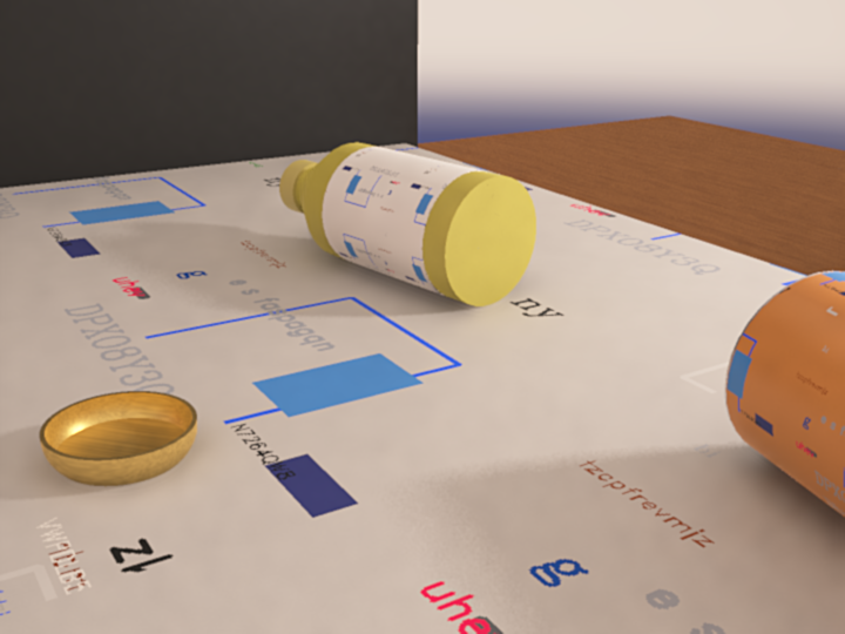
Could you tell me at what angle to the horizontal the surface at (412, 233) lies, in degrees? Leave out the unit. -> 80
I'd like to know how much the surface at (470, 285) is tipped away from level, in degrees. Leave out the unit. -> 90
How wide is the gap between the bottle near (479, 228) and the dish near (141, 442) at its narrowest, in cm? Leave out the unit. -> 14.5
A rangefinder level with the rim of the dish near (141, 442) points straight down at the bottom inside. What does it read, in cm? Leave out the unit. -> 0.9
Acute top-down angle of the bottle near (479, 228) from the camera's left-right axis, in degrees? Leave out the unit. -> 47
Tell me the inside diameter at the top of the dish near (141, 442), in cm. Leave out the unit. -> 4.7
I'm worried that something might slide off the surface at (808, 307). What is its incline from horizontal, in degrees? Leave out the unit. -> 31
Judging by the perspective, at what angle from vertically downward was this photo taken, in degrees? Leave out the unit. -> 69
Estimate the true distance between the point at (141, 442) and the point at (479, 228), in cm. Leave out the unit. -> 18.9
